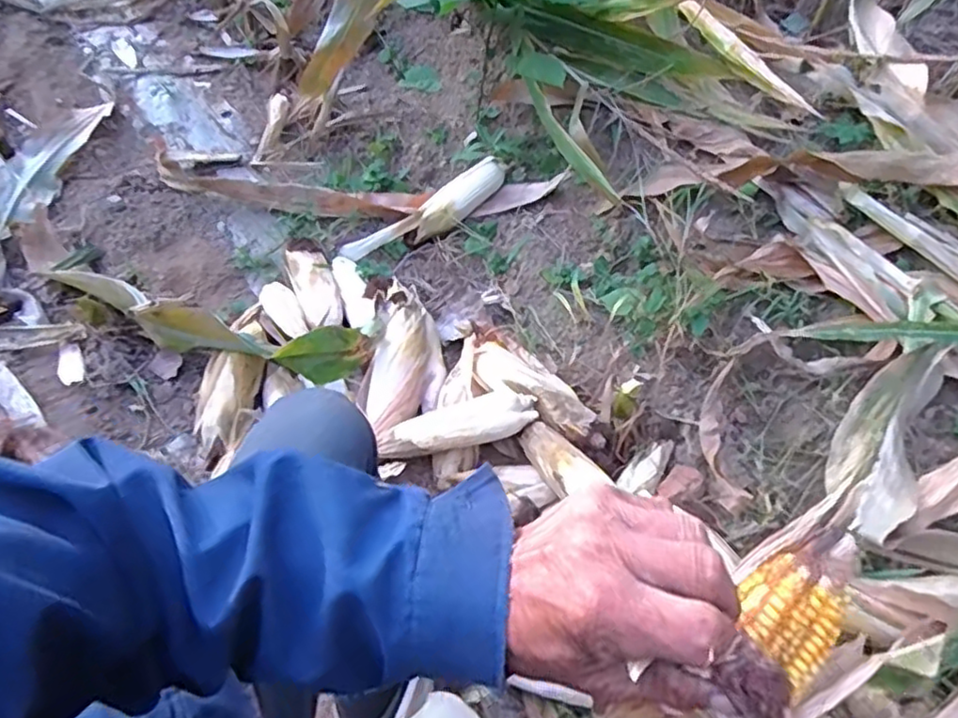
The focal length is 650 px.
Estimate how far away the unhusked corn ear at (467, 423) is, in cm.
97.3
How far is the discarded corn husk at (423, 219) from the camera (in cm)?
128.0
